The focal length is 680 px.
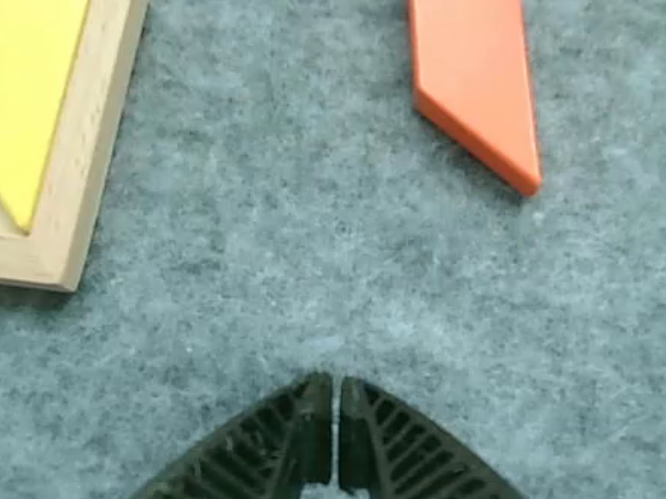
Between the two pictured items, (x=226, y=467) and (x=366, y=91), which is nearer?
(x=226, y=467)

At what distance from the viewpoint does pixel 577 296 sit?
14.4 cm

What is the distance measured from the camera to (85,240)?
0.153 metres

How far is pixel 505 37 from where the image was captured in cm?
15.4

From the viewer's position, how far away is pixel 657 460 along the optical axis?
0.438 ft

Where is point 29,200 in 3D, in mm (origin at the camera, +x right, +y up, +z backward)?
(-64, 10, -151)

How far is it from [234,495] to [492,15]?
0.383 feet

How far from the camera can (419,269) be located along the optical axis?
0.487 feet

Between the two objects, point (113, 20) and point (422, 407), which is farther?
point (113, 20)

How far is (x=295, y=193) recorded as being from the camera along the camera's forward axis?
15.6 cm

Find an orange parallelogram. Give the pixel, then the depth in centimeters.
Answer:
[474,47], 15.3 centimeters

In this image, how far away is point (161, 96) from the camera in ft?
0.544

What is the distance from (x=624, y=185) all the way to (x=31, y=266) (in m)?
0.129

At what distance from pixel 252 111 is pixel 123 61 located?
0.102 ft

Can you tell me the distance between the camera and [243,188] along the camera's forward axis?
6.21 inches

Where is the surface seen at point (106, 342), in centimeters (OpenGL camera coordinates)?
(-4.8, -2.0, -15.0)

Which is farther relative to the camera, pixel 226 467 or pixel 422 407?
pixel 422 407

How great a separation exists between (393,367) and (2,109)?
102 millimetres
